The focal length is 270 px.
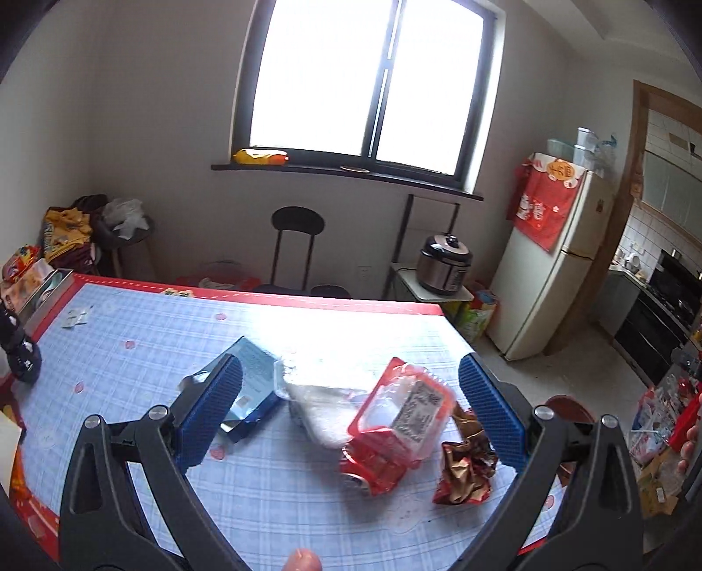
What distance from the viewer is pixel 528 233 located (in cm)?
142.7

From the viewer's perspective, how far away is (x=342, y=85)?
3.755 feet

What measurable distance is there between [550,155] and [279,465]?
196.4 centimetres

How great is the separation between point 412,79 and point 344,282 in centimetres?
129.5

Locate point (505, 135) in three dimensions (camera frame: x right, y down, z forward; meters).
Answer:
(0.988, -0.943, 1.345)

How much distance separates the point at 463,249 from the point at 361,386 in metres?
1.124

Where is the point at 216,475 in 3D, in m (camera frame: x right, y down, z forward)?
(-0.188, 0.268, 0.268)

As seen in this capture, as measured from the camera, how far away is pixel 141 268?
109.1 cm

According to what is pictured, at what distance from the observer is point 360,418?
33.7 centimetres

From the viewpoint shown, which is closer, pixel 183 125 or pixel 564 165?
pixel 183 125

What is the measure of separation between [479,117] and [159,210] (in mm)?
1957

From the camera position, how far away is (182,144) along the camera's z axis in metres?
0.961

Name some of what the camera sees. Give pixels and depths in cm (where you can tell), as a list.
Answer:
- clear bag (324, 403)
- blue box (255, 385): 40.0 cm
- foil wrapper (466, 465): 27.1 cm
- red pack (399, 408): 32.6 cm
- table (131, 332): 43.6 cm

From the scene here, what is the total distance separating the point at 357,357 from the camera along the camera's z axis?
20.68 inches

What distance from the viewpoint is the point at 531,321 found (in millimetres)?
1416

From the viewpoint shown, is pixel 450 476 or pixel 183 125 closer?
pixel 450 476

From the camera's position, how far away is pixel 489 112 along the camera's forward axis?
1276 millimetres

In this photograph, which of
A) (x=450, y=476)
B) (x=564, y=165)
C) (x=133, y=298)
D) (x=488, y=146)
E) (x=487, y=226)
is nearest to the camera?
(x=450, y=476)
